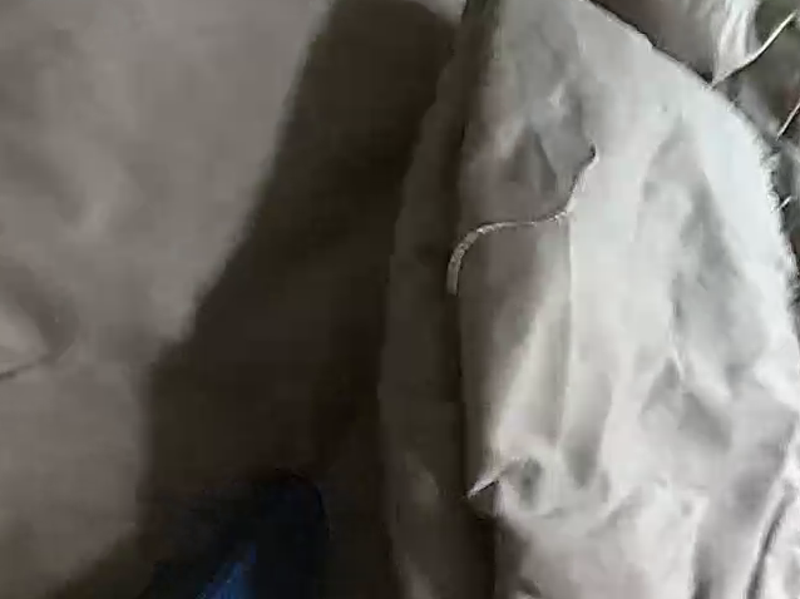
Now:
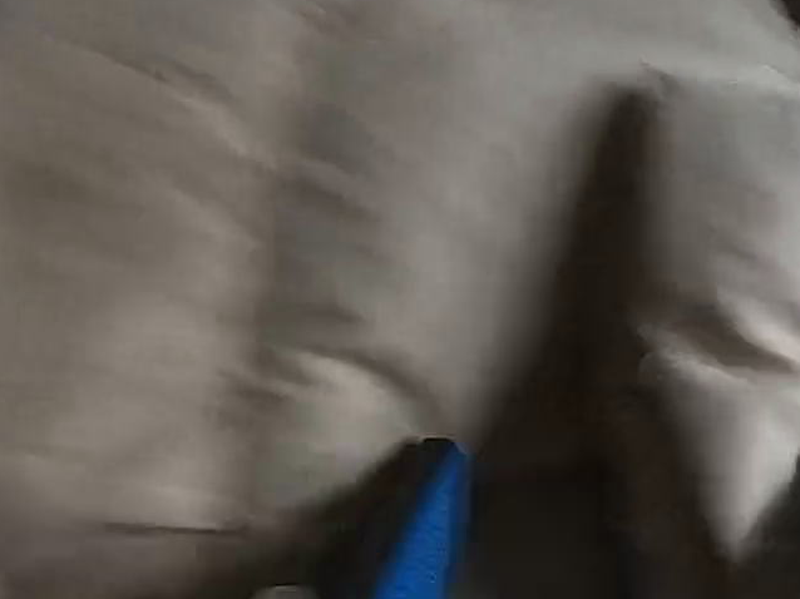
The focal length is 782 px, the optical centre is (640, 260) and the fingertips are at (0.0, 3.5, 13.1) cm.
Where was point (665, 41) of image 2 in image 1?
out of view
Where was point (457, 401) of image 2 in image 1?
[99, 338]
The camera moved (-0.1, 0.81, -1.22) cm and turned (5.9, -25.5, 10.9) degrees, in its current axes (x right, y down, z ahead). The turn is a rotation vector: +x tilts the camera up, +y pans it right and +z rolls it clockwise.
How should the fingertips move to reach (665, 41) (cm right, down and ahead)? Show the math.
Same point in image 1: out of view, so can't triangulate
Depth ≈ 15.2 cm
Right of the camera = (x - centre x) × depth / focal length = (665 - 640) × 15.2 / 782 = 0.5 cm
Down from the camera = (y - centre y) × depth / focal length = (41 - 260) × 15.2 / 782 = -4.3 cm
From the fingertips = (right, down, depth) - fingertips = (0.5, -4.3, 15.2) - (0.0, 3.5, 13.1) = (0.5, -7.8, 2.1) cm
Would closing now pinch that exact spot? no
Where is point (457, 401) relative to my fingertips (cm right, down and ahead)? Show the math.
Same point in image 1: (99, 338)
Lens distortion: too large to triangulate
Depth ≈ 11.8 cm
Right of the camera ≈ -2.9 cm
Down from the camera ≈ 2.2 cm
From the fingertips = (right, down, depth) - fingertips = (-2.9, 2.2, 11.8) - (0.0, 3.5, 13.1) = (-2.9, -1.3, -1.3) cm
Would closing now pinch that exact spot? maybe
